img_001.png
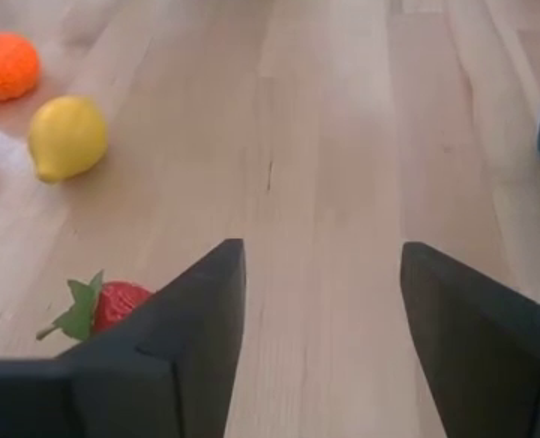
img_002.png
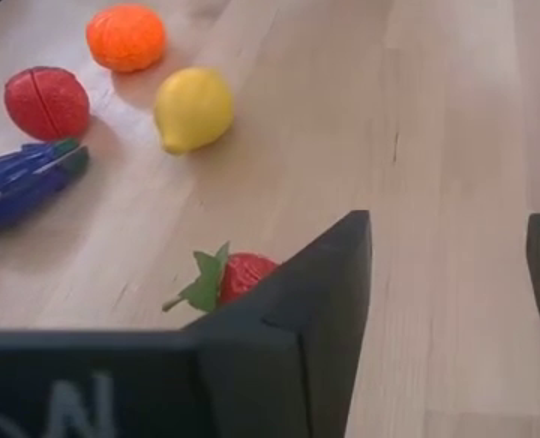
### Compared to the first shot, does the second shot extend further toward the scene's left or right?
Left.

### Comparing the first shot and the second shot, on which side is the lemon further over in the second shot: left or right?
Right.

